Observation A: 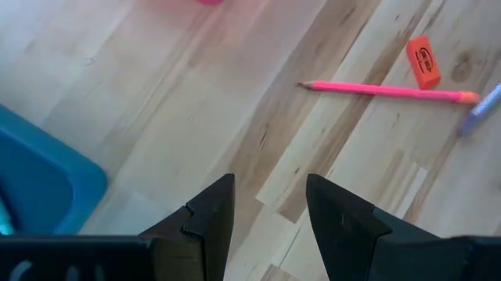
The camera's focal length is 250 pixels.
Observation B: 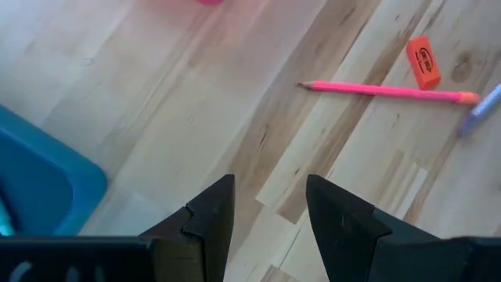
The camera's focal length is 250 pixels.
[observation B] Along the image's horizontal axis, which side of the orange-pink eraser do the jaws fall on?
left

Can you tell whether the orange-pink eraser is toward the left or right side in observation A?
right

